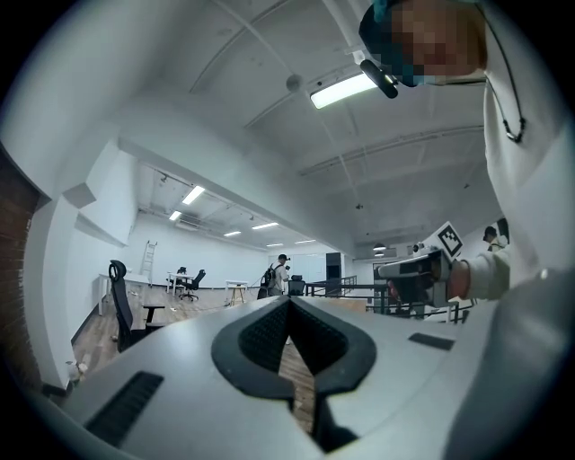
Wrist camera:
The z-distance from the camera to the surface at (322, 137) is 2176 millimeters.
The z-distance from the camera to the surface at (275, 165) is 2376 millimeters.
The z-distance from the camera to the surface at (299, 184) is 3040 millimeters.
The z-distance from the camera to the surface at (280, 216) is 2375 millimeters.
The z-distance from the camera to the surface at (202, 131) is 1256 millimeters.
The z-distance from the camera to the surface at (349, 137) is 2028 millimeters.
